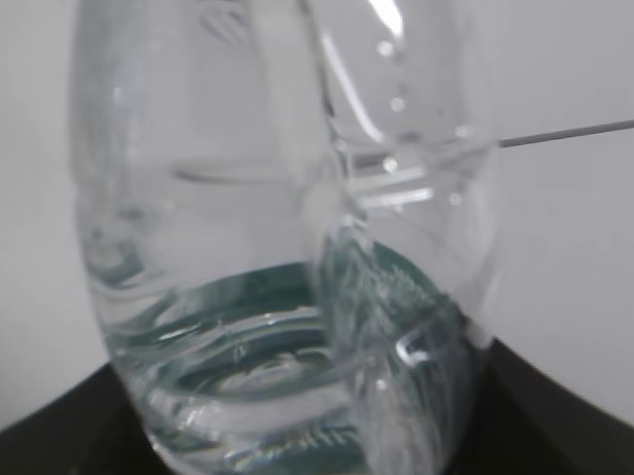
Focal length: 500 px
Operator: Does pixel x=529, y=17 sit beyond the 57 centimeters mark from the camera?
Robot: No
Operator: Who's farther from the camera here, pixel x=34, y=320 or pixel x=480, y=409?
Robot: Pixel x=34, y=320
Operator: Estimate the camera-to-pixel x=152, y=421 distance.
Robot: 8.4 centimeters
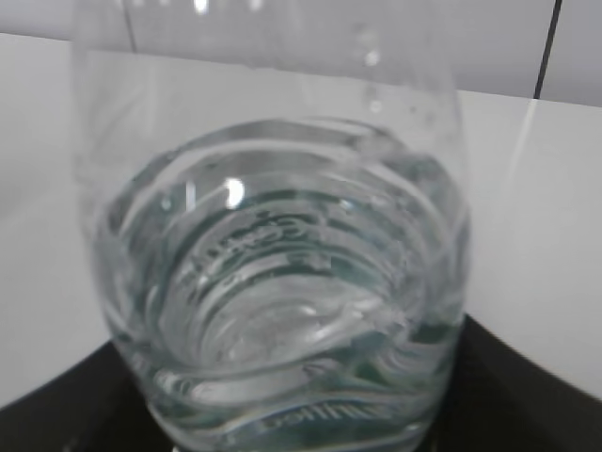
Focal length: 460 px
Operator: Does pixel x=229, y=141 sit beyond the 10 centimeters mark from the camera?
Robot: Yes
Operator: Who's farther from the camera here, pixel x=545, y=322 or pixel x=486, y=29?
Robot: Pixel x=486, y=29
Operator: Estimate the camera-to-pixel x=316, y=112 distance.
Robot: 35.7 centimeters
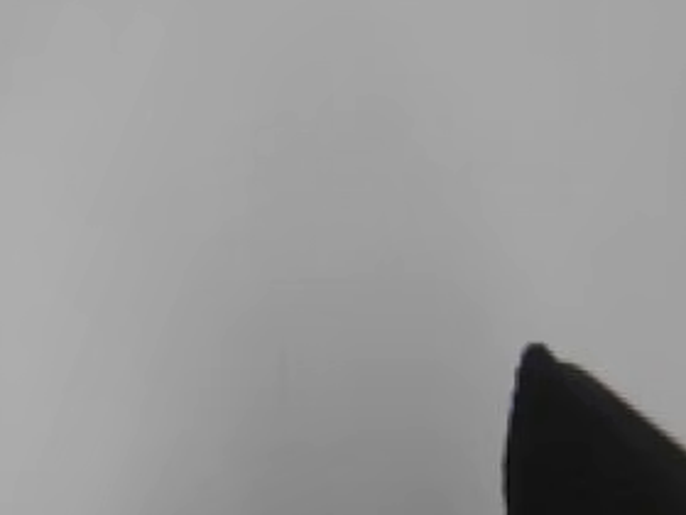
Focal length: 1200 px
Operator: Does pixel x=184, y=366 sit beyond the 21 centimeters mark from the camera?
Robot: Yes
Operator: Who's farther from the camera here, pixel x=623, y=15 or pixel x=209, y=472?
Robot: Pixel x=623, y=15
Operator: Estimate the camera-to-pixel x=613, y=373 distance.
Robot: 36.9 centimeters
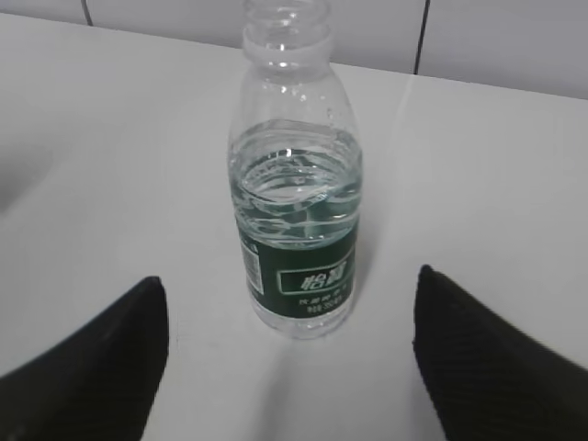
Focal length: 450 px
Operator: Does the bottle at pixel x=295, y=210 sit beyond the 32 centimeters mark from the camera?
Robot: No
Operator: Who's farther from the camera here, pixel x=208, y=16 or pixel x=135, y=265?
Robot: Pixel x=208, y=16
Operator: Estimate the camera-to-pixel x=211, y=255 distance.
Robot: 29.7 centimeters
